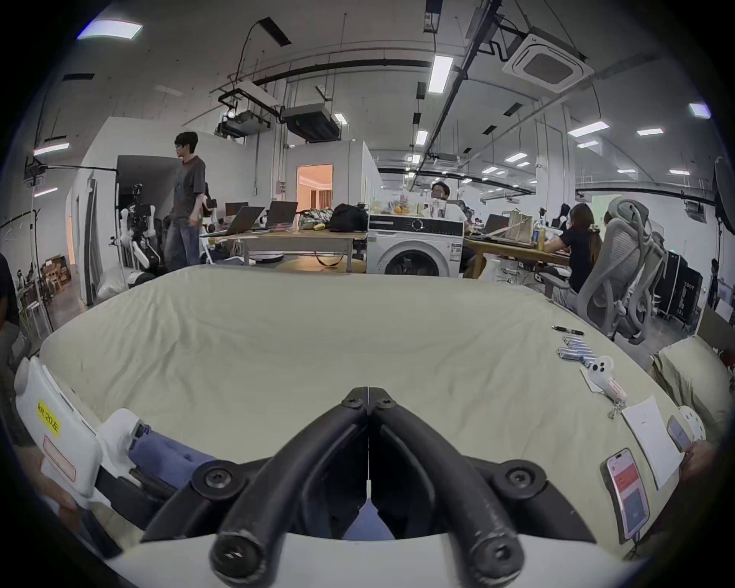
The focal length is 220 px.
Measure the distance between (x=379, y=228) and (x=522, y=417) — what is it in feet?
3.808

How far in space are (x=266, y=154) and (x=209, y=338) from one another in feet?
20.906

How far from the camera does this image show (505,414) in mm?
252

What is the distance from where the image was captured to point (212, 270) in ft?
3.225

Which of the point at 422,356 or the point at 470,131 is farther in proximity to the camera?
the point at 470,131

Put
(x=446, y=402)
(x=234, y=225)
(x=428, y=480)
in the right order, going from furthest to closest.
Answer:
1. (x=234, y=225)
2. (x=446, y=402)
3. (x=428, y=480)

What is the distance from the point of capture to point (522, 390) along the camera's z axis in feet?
0.964

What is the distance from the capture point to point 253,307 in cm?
57.9

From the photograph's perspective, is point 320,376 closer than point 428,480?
No

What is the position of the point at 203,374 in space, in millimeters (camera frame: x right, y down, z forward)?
(-292, 143, 301)

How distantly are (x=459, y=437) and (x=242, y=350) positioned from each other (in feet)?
1.348

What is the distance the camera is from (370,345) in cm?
43.6

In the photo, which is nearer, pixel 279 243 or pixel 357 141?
pixel 279 243

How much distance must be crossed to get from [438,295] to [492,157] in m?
9.036

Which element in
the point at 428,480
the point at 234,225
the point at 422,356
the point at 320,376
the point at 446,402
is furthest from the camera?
the point at 234,225

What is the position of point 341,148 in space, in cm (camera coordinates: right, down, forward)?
(-73.4, -410.7, 523.1)

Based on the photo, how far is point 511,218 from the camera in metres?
1.172

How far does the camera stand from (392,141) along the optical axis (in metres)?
7.105

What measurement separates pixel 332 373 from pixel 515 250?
1309 millimetres

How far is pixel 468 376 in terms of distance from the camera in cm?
34.2

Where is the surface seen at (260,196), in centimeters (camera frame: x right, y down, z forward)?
(-293.0, -268.3, 515.3)

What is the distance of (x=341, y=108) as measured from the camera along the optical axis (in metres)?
5.749

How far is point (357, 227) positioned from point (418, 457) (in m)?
1.262
